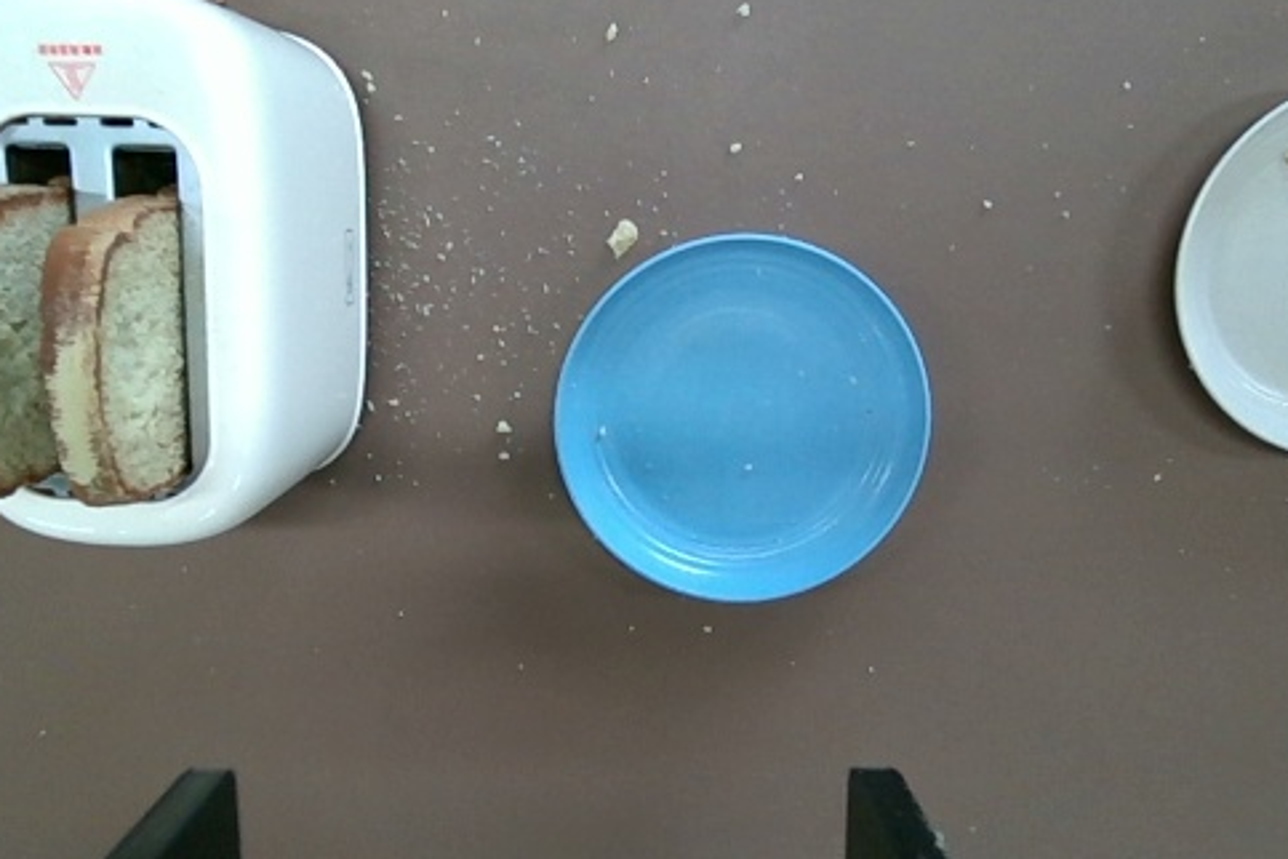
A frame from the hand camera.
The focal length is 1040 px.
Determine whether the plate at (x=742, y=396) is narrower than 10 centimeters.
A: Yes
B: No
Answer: B
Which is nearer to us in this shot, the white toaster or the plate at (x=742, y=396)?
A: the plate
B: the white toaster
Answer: B
